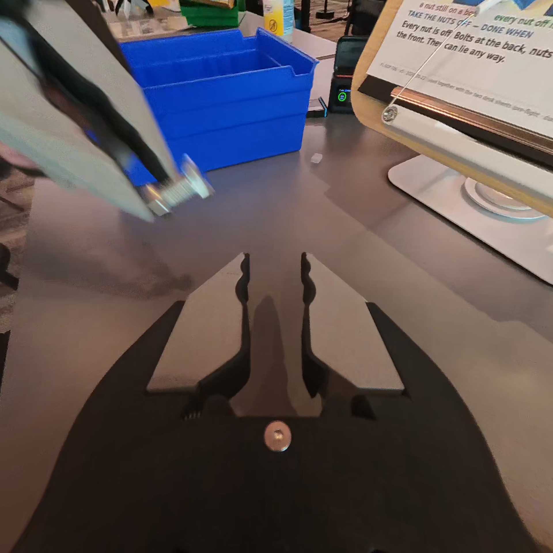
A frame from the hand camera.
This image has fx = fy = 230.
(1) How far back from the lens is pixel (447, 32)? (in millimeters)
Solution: 183 mm.
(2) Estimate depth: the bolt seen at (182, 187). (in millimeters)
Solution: 120 mm.
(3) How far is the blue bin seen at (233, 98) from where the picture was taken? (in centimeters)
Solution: 26.6 cm.
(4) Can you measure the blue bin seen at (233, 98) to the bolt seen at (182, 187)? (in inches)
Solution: 8.4 in.
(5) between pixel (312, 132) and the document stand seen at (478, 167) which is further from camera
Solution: Pixel (312, 132).
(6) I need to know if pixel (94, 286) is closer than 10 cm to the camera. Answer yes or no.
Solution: No.
